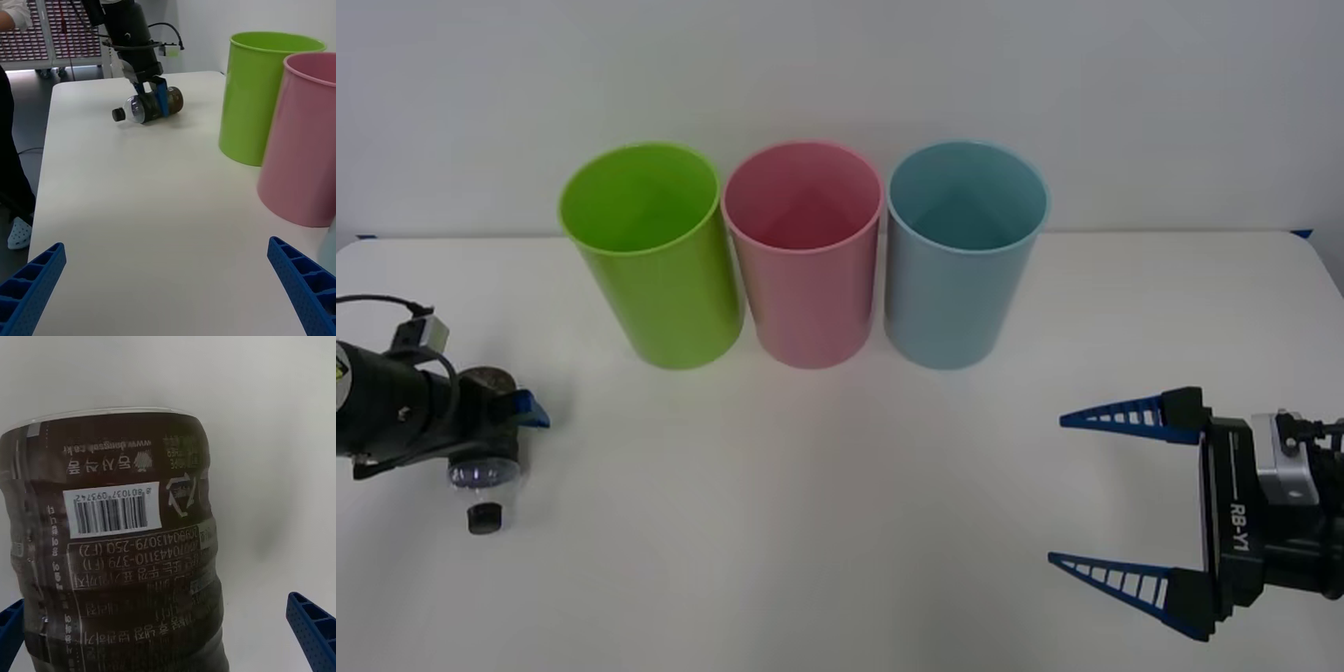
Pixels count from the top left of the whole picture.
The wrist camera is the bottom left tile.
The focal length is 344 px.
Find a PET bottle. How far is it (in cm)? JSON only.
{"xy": [121, 603], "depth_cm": 8.9}
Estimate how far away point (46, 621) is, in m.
0.09
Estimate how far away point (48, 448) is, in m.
0.09
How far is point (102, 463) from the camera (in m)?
0.08
